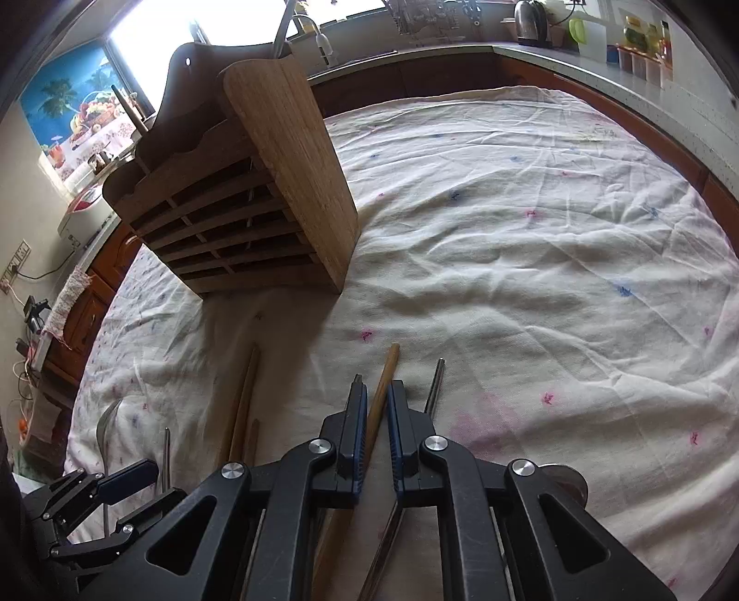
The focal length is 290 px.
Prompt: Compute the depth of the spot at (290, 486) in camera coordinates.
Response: 6.2 cm

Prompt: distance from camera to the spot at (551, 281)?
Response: 13.1 cm

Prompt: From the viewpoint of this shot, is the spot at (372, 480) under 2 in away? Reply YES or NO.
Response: NO

